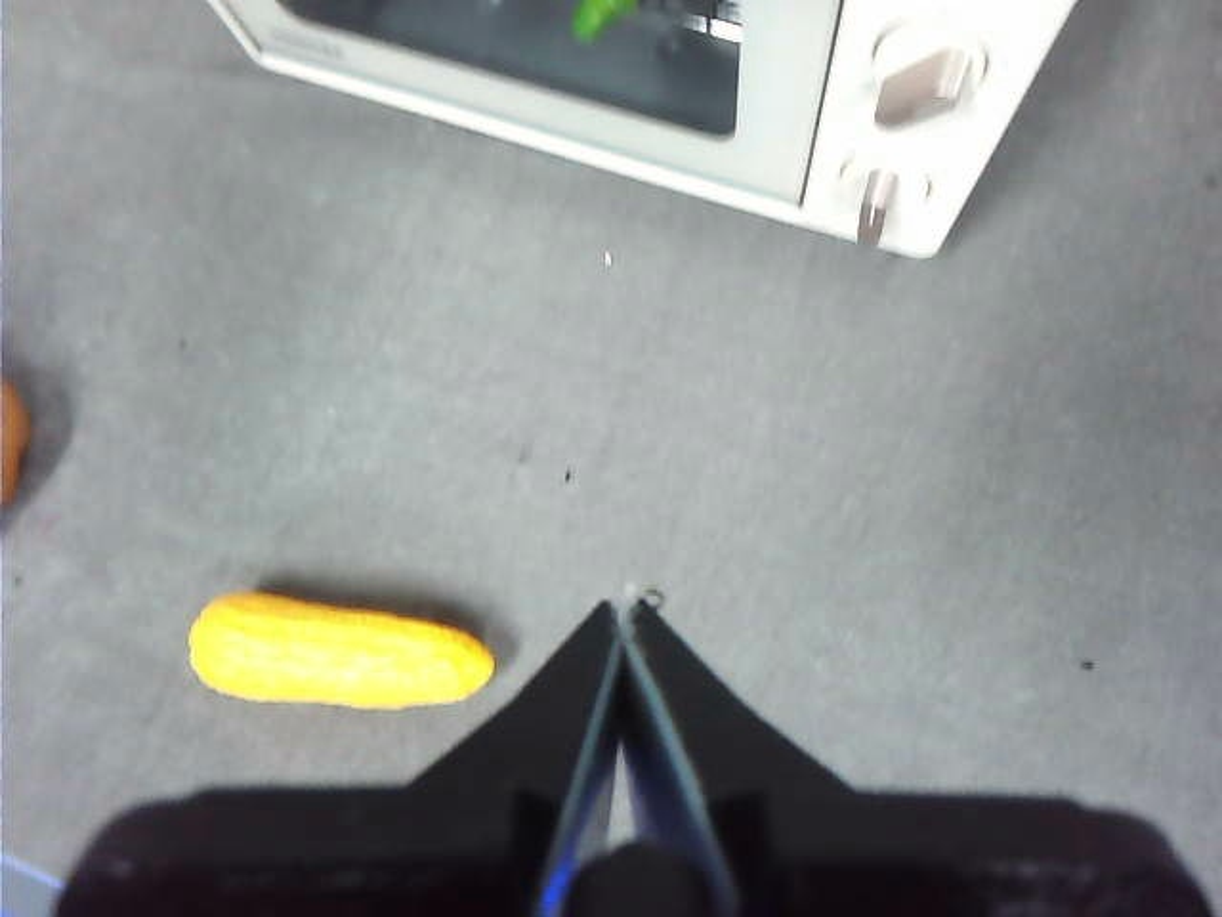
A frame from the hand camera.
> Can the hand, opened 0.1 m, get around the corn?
yep
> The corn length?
0.134 m
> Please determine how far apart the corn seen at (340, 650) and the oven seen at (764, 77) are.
0.288 m
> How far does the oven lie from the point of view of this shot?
0.322 m
